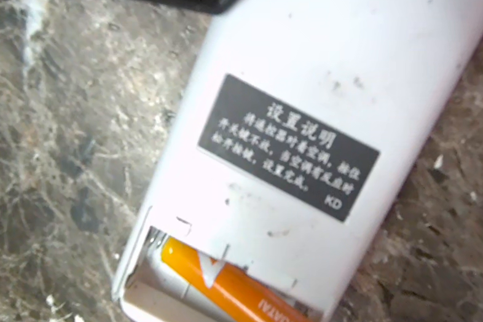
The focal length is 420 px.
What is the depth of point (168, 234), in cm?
10.2
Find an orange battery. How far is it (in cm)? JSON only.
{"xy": [268, 317], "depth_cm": 9.6}
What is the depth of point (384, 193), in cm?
9.1
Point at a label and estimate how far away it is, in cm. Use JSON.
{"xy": [277, 143], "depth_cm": 9.2}
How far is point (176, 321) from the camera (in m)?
0.102
